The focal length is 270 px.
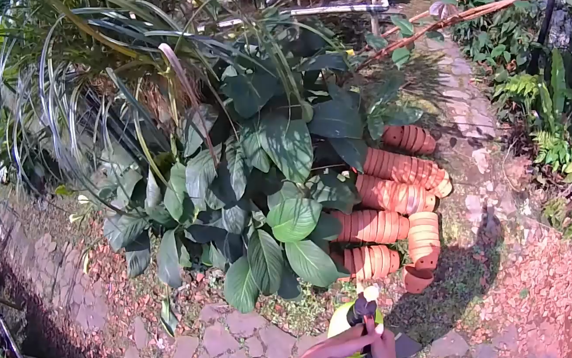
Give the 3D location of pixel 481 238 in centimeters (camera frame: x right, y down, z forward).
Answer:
(114.0, 33.8, 125.0)

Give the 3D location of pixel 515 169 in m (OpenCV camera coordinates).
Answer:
(1.490, -0.084, 1.289)

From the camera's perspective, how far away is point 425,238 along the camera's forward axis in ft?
3.906

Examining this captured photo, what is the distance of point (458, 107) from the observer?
171.4 cm

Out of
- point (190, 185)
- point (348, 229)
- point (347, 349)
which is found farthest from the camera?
point (348, 229)

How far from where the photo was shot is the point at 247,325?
1334 millimetres

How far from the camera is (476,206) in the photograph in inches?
52.95

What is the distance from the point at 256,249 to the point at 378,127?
775mm

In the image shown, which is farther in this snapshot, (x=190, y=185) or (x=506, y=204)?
(x=506, y=204)

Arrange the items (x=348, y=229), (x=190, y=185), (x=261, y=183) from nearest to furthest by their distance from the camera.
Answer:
(x=190, y=185), (x=261, y=183), (x=348, y=229)

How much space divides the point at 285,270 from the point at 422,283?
0.690m

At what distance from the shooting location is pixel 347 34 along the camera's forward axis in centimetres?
263.2

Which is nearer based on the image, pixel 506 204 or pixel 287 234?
pixel 287 234

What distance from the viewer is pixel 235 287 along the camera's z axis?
40.59 inches

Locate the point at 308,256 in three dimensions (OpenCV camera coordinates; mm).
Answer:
(91, 324, 1093)

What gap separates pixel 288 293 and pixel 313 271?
19.9 cm

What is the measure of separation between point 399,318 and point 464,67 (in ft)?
7.100

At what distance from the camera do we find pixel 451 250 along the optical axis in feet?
4.159

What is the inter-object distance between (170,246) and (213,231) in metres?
0.287

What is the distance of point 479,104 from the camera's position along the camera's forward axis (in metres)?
1.738

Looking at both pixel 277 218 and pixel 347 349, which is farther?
pixel 277 218

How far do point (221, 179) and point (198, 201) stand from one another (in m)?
0.153

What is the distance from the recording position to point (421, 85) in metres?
1.979
